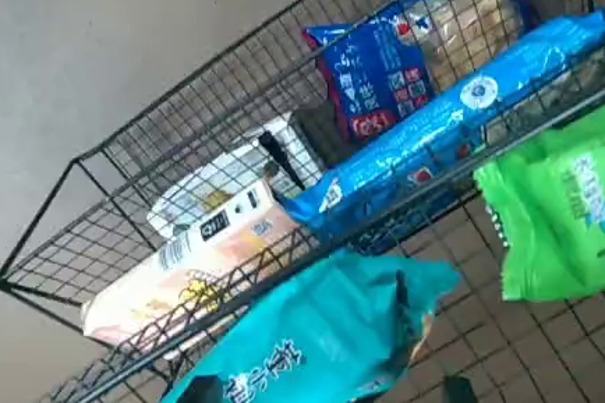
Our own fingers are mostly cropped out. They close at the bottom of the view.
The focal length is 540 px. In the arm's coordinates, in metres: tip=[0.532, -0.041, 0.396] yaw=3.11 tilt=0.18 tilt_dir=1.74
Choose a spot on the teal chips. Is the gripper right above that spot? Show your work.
Teal chips: at (312, 347)
Going straight down, the gripper lands at: (334, 393)
Error right in the picture ≈ -0.006 m
Error up in the picture ≈ 0.017 m
Picture right, in the arm's axes = (cos(yaw), sin(yaw)) = (cos(3.11), sin(3.11)) = (-1.000, 0.032)
Picture up, in the arm's axes = (-sin(yaw), cos(yaw)) = (-0.032, -1.000)
Move = error right × picture right + error up × picture up = -0.006 × (-1.000, 0.032) + 0.017 × (-0.032, -1.000) = (0.005, -0.017) m
Goal = tip + move = (0.532, -0.041) + (0.005, -0.017) = (0.537, -0.058) m
Distance to move = √(0.005² + (-0.017)²) = 0.018 m
Lined up (within 0.02 m)? 0.018 < 0.02, so yes
